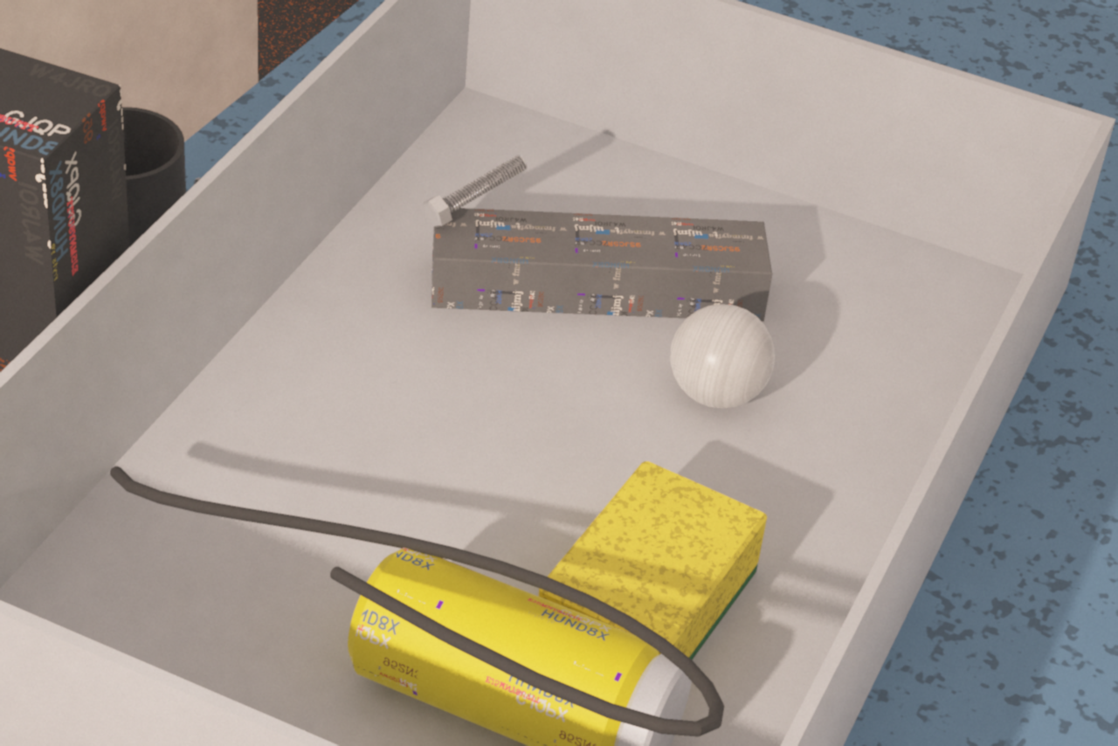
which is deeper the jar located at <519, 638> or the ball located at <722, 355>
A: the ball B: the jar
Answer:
A
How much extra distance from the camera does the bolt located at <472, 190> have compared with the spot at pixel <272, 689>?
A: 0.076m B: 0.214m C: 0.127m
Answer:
B
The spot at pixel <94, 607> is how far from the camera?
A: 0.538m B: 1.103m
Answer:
B
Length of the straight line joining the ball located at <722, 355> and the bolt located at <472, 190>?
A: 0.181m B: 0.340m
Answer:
A
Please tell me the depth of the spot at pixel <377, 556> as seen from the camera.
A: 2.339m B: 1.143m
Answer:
B
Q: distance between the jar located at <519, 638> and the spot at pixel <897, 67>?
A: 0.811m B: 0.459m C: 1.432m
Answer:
B
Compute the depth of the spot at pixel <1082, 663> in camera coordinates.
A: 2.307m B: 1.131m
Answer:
B
